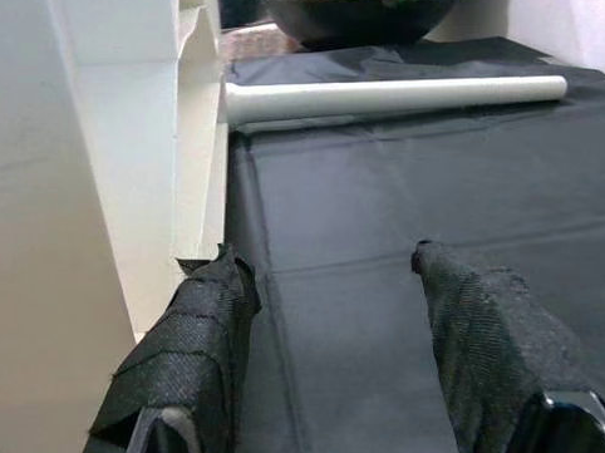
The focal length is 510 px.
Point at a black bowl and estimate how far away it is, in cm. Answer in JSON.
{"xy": [321, 21], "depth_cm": 87.9}
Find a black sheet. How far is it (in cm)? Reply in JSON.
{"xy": [576, 191], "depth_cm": 42.1}
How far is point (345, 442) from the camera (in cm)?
22.2
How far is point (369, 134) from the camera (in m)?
0.55
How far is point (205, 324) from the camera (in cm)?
7.4
